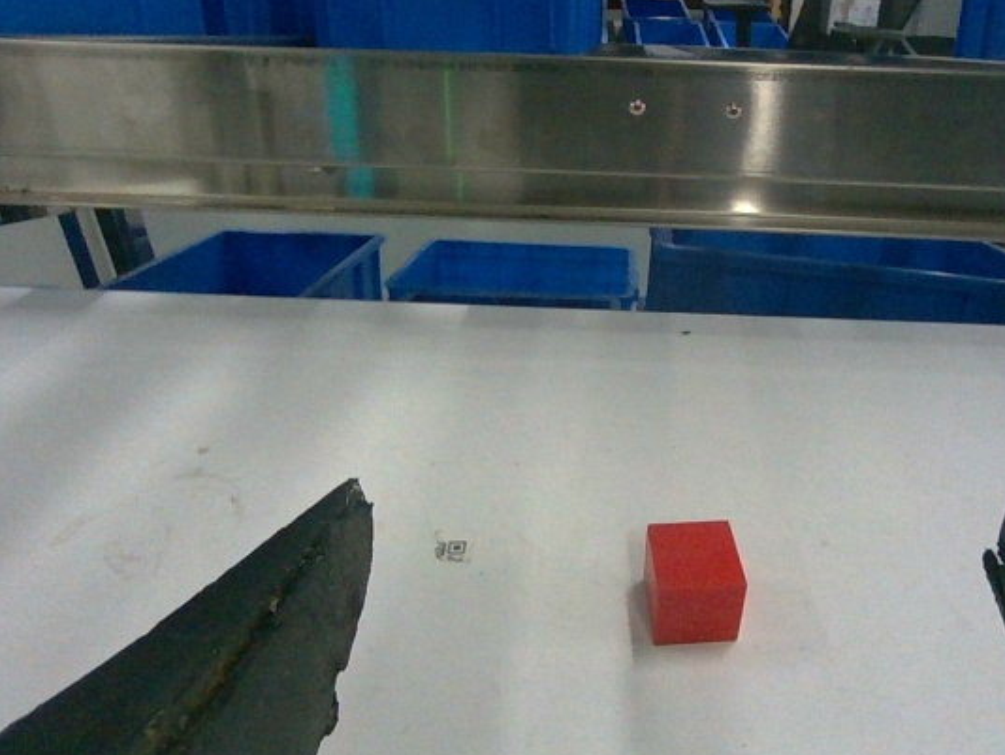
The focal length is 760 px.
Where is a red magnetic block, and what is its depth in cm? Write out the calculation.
Position in the image: (695, 580)
Edge pixels: (692, 523), (698, 643)
Size in the image = √((698 - 692)² + (643 - 523)²) = 120 px
Real size ≈ 4.8 cm
Depth = focal length · real size / size in the image = 760 · 4.8 / 120 = 30.4 cm
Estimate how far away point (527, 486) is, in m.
0.391
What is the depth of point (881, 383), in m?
0.486
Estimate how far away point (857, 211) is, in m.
0.483
